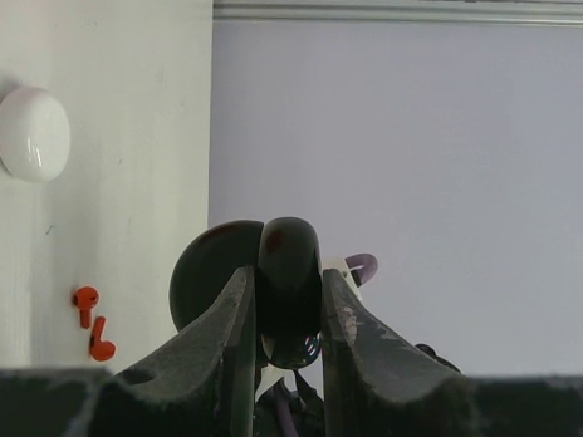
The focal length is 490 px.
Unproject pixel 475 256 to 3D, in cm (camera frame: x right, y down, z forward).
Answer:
(32.4, 6.7, 85.7)

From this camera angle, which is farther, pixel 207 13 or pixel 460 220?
pixel 460 220

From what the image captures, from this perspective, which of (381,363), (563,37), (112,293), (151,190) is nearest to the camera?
(381,363)

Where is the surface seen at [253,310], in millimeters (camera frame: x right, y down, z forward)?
(-8, 20, 109)

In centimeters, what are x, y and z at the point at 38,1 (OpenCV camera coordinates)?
(-14.3, -12.2, 27.4)

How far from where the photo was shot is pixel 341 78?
859 millimetres

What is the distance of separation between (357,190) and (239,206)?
8.21 inches

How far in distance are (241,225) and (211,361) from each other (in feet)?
0.31

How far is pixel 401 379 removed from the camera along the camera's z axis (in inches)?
2.83

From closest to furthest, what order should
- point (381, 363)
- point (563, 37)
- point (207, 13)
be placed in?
point (381, 363)
point (207, 13)
point (563, 37)

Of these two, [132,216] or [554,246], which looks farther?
[554,246]

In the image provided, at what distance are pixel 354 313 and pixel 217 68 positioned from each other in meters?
0.82

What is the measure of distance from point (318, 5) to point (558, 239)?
1.927 feet

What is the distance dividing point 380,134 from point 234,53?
0.29 meters

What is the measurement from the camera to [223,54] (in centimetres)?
86.0

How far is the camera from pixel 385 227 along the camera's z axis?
859mm

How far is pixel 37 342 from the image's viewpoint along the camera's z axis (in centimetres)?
28.1

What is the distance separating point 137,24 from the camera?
43.8 cm

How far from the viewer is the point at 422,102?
857mm

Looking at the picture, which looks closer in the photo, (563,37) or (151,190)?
(151,190)

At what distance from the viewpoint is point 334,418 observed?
0.08 m

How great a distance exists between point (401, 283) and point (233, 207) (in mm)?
323

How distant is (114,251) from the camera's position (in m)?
0.40
